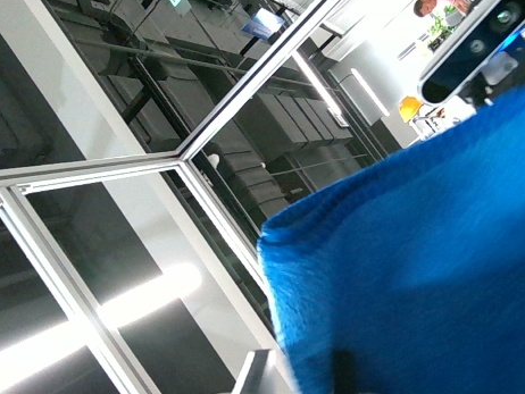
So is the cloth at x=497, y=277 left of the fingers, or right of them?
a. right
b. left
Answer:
a.
